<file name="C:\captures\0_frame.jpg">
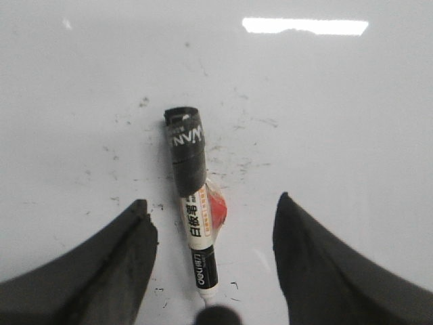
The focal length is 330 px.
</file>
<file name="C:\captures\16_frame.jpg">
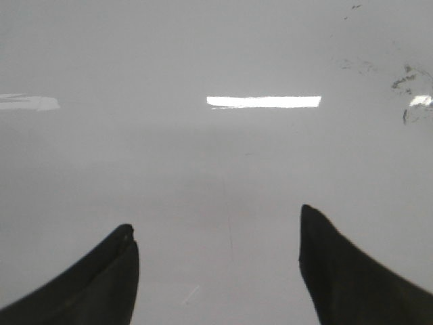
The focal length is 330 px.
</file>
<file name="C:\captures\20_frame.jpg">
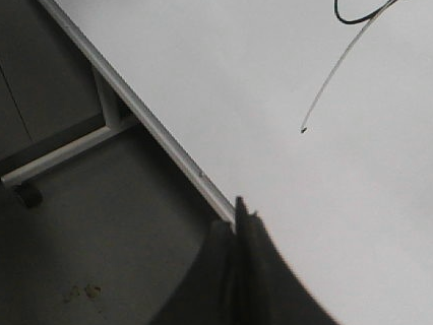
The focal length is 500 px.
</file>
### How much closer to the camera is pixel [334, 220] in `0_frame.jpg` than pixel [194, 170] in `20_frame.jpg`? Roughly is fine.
11in

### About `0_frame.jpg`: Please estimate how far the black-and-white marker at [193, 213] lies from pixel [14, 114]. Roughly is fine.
about 5in

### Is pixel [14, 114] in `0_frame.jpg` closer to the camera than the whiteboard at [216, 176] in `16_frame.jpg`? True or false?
true

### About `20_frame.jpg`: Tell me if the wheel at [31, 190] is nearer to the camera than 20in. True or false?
false

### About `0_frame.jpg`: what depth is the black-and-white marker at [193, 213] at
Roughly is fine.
about 8in

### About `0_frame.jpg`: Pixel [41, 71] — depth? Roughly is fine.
about 7in

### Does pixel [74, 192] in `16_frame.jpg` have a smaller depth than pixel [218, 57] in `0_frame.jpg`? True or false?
false

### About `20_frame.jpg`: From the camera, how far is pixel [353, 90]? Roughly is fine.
about 15in

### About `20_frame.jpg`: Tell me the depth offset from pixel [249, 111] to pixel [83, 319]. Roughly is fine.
about 28in

